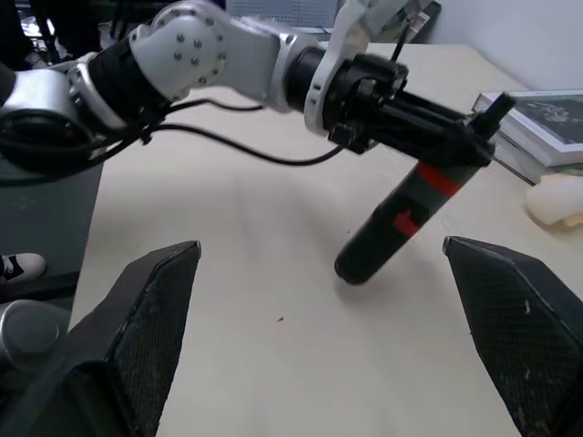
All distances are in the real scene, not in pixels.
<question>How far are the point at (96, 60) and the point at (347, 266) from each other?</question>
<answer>238 mm</answer>
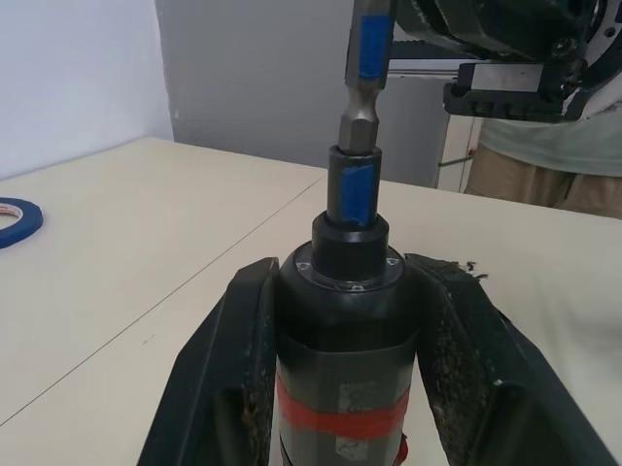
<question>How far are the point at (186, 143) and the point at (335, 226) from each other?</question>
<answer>777 mm</answer>
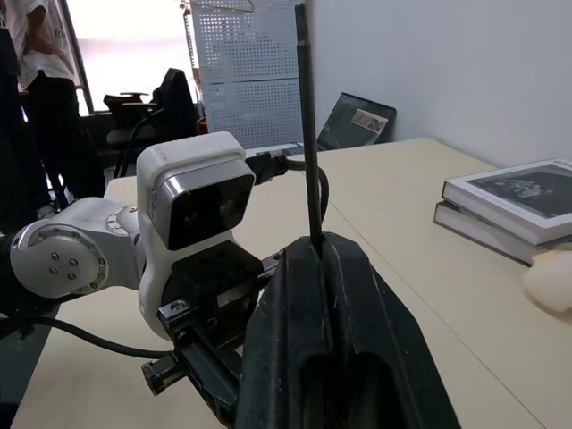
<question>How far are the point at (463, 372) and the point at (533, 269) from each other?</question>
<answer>149 mm</answer>
